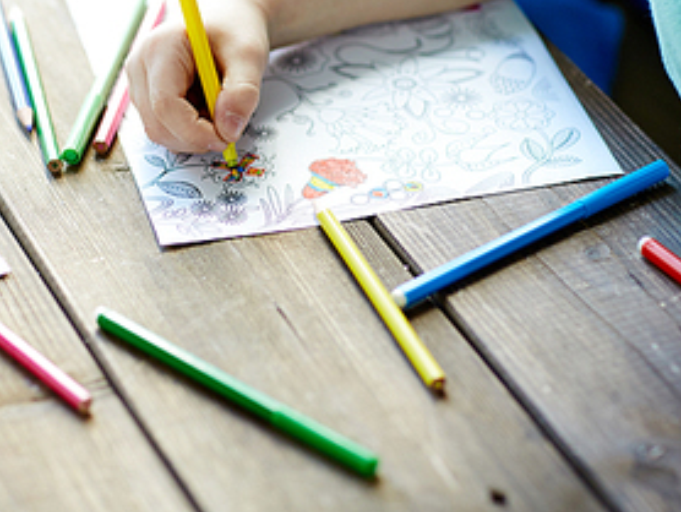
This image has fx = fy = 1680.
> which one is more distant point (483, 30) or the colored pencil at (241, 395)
It would be point (483, 30).
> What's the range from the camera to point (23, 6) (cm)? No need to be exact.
Somewhere near 99 centimetres.
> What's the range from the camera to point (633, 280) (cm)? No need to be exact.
About 81 centimetres from the camera.
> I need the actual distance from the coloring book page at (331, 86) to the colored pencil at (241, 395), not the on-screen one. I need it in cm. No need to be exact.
24 centimetres or so.
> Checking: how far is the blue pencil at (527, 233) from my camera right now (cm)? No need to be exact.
Depth: 83 centimetres.
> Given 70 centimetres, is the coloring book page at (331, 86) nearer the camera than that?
No
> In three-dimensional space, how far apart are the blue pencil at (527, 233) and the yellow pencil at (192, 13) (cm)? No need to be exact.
The distance is about 21 centimetres.
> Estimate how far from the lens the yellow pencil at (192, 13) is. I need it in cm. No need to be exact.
I'd estimate 88 centimetres.
